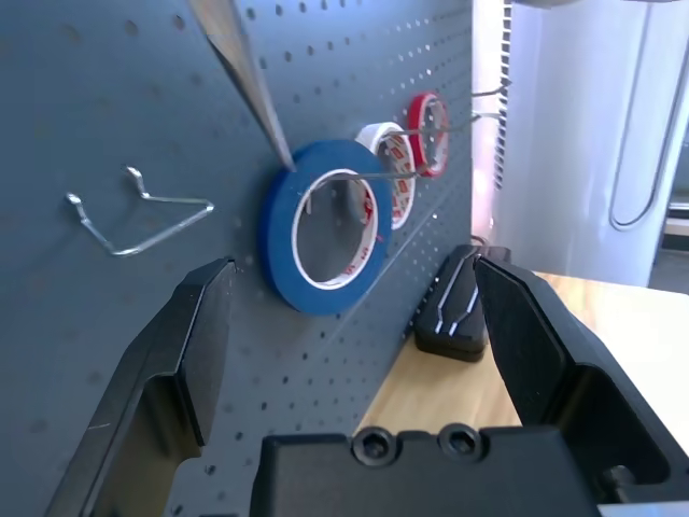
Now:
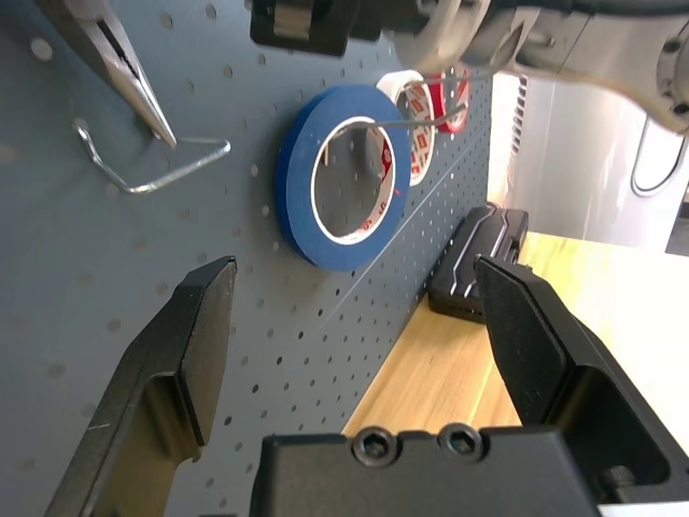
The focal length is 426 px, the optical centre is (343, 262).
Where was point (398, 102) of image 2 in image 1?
[378, 152]
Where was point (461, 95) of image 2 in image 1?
[440, 141]
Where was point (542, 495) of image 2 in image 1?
on the gripper
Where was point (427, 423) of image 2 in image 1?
hidden
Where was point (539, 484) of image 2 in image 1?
on the gripper
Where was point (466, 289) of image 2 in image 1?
[452, 327]
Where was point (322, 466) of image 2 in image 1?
on the gripper
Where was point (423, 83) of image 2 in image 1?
[402, 133]
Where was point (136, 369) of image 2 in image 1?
on the gripper
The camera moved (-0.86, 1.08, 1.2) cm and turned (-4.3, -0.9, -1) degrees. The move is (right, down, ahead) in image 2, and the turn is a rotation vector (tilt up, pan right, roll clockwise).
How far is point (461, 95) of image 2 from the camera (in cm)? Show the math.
Match in image 1: (440, 141)
Lens distortion: small
Corrected for the turn = (440, 141) rotated by (4.3, 0.9, 1) degrees = (452, 107)
Parallax in y = 107 − 95 = 12 px
Pixels from centre = 107 − 262 = -155 px
Depth = (focal length × move down − pixels from centre × move ahead) / parallax = (426 × 1.08 − (-155) × 1.2) / 12 = (460.08 − (-186)) / 12 = 646.08 / 12 = 53.8 cm
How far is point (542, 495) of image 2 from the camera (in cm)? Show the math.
Match in image 1: it moves with the camera, so can't triangulate
Estimated depth ≈ 5.6 cm
